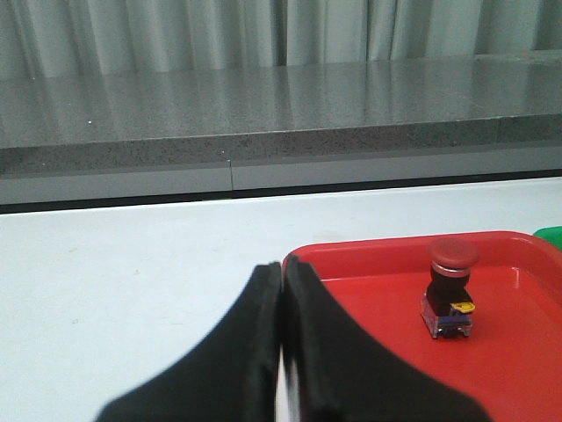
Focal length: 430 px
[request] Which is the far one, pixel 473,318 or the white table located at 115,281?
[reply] the white table located at 115,281
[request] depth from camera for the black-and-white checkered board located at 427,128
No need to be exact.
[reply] black-and-white checkered board not visible
